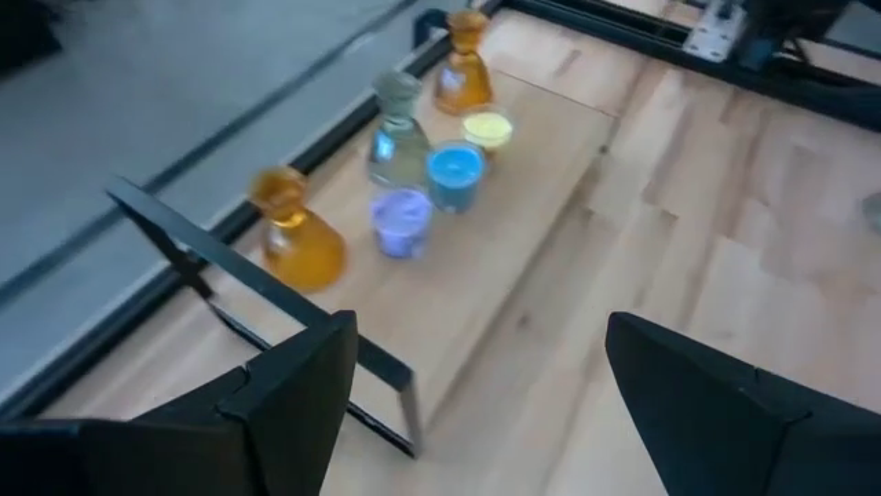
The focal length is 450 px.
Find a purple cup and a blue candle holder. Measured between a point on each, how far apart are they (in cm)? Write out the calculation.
Purple cup: pixel (402, 207), depth ~ 36.7 cm
Blue candle holder: pixel (457, 163), depth ~ 39.3 cm
Offset in the image plane ~ 6.2 cm
Depth offset = 39.3 - 36.7 = 2.6 cm
Total distance = sqrt(offset in the image plane**2 + depth offset**2) = sqrt(6.2**2 + 2.6**2) = 6.7 cm
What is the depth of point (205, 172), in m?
1.639
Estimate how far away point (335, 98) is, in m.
1.888
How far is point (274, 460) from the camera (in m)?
0.066
